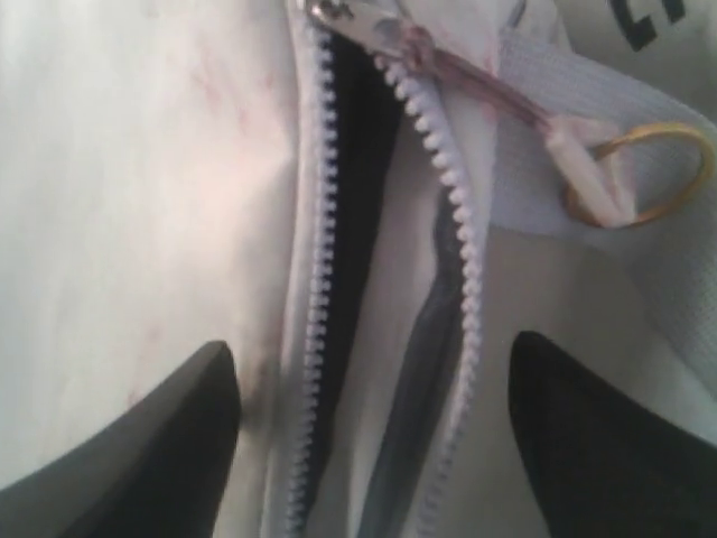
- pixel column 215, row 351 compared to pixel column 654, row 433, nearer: pixel column 654, row 433
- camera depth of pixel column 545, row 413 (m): 0.092
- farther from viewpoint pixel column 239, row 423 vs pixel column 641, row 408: pixel column 239, row 423
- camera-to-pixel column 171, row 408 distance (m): 0.090
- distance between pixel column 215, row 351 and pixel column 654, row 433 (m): 0.077
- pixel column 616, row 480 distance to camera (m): 0.070
